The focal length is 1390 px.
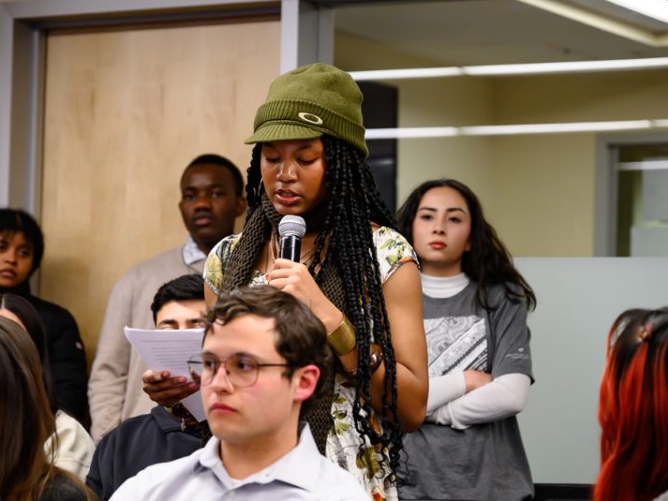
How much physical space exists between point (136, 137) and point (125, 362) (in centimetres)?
101

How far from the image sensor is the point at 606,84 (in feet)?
15.9

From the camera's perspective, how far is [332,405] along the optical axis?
2.61 meters

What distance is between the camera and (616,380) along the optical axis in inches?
87.3

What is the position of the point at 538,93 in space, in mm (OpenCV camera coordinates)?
(721, -556, 4917)

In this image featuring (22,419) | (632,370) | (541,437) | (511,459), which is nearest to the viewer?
(632,370)

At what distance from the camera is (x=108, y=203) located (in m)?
5.59

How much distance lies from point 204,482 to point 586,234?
2838 millimetres

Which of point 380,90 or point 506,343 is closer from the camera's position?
point 506,343

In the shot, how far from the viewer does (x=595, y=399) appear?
4862 mm

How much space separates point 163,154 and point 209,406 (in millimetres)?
3324

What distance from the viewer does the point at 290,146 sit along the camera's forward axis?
2.65 metres

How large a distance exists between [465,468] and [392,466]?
145cm

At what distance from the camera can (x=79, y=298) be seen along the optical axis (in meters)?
5.61

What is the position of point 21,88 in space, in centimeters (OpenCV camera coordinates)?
(-129, -67, 567)

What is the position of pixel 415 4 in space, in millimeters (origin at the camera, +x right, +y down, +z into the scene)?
(300, -907, 5105)

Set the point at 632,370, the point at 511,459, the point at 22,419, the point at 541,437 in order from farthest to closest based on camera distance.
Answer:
the point at 541,437 → the point at 511,459 → the point at 22,419 → the point at 632,370

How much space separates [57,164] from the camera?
5692mm

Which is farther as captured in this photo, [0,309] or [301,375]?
[0,309]

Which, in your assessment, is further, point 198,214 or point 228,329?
point 198,214

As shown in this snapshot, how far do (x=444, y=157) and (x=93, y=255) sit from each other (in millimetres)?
1538

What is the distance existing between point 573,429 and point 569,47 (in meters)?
1.34

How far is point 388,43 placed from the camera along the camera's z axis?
16.9 ft
